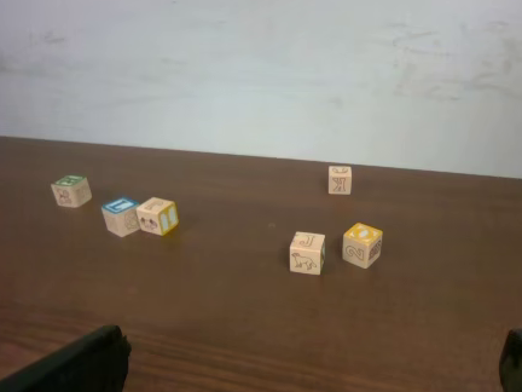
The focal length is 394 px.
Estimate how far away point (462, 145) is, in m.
0.591
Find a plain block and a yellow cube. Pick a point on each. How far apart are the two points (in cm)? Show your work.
Plain block: pixel (305, 253), depth ≈ 37.8 cm
Yellow cube: pixel (363, 243), depth ≈ 38.9 cm
Gap across the image ≈ 5.7 cm
Depth gap = 38.9 - 37.8 = 1.1 cm
Straight-line distance = √(gap across the image² + depth gap²) = √(5.7² + 1.1²) = 5.8 cm
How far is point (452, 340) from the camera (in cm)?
31.9
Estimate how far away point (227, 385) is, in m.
0.281
